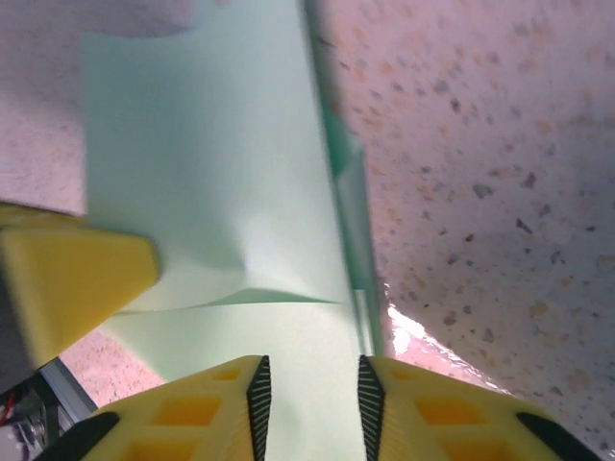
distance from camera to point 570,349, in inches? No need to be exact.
3
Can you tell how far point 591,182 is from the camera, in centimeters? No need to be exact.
8
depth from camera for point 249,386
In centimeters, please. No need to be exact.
7
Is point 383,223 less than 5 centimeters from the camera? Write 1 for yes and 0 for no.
0
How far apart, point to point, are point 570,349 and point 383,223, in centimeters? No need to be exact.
5
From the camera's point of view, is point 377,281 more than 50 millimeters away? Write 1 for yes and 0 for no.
1
